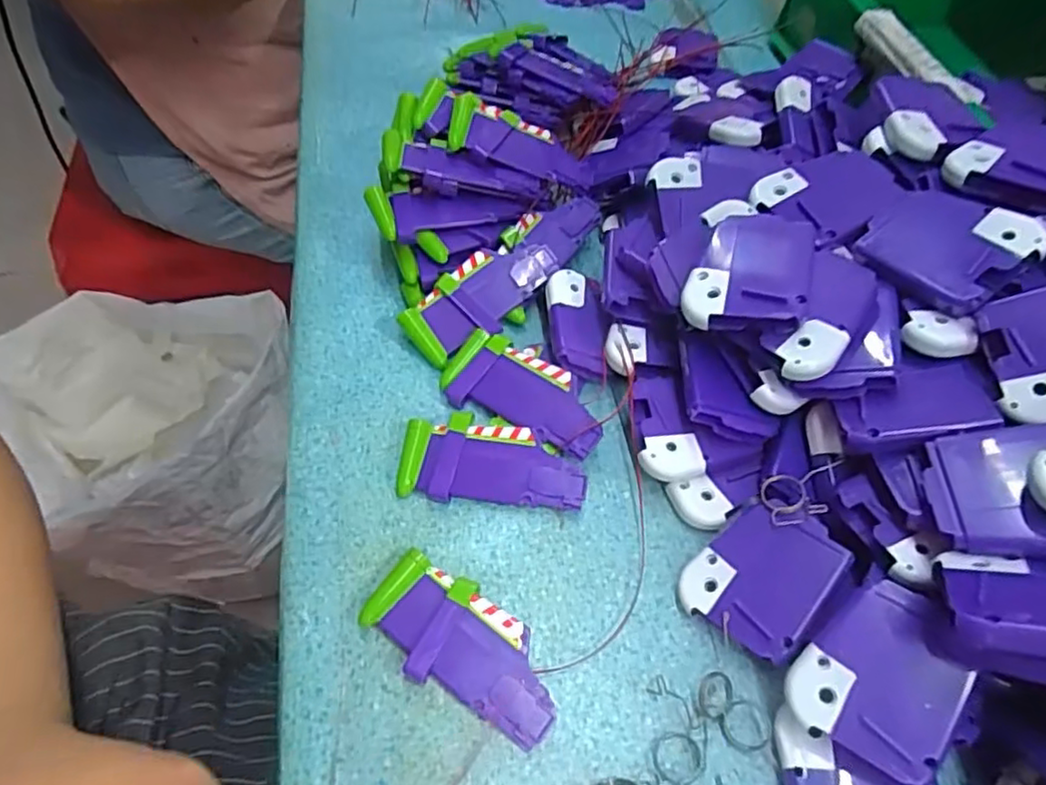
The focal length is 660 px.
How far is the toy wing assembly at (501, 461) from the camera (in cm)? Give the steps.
Edge pixels: (398, 465), (586, 478)
Real span ≈ 9.0 cm
Span in pixels = √((586 - 398)² + (478 - 465)²) = 188 px
Distance = focal length · real span / span in pixels = 660 · 9.0 / 188 = 31.6 cm
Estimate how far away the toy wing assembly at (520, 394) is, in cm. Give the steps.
Edge pixels: (444, 368), (602, 435)
Real span ≈ 8.7 cm
Span in pixels = √((602 - 444)² + (435 - 368)²) = 172 px
Distance = focal length · real span / span in pixels = 660 · 8.7 / 172 = 33.4 cm
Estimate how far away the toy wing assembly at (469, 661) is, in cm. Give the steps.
Edge pixels: (365, 601), (555, 719)
Real span ≈ 9.3 cm
Span in pixels = √((555 - 365)² + (719 - 601)²) = 224 px
Distance = focal length · real span / span in pixels = 660 · 9.3 / 224 = 27.4 cm
